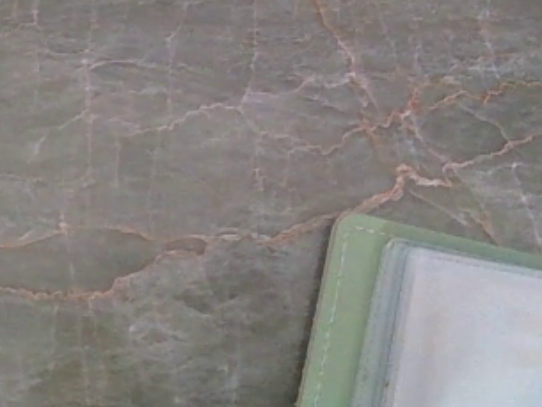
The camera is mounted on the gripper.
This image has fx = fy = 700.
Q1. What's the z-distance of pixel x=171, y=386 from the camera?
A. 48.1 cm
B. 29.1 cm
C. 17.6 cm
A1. C.

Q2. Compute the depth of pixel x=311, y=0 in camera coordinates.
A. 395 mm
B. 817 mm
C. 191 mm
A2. C.

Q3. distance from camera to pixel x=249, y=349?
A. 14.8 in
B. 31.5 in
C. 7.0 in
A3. C.

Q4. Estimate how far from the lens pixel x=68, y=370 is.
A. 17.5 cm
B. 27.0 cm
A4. A.

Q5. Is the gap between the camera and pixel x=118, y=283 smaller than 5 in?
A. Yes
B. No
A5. B.

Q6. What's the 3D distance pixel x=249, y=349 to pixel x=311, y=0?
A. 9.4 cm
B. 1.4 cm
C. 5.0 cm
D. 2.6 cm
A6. A.

